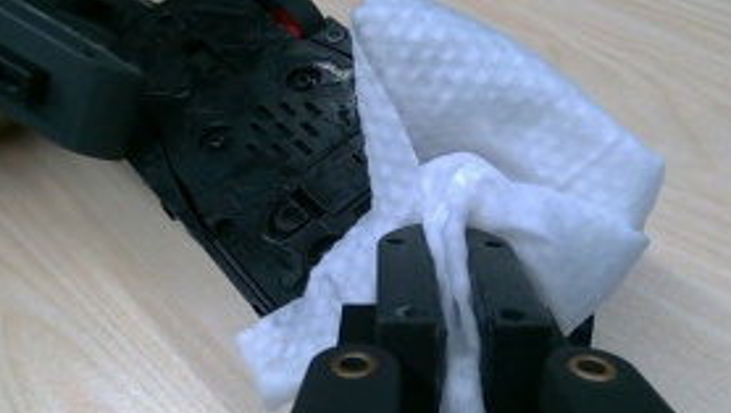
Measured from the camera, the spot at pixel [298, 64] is 0.155 meters away.
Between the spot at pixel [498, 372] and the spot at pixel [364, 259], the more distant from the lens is the spot at pixel [364, 259].
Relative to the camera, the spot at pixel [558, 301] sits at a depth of 0.104 meters.
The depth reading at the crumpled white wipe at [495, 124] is 0.116 meters.
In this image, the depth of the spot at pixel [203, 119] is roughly 0.149 meters.
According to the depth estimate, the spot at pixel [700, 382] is 0.125 meters from the camera.
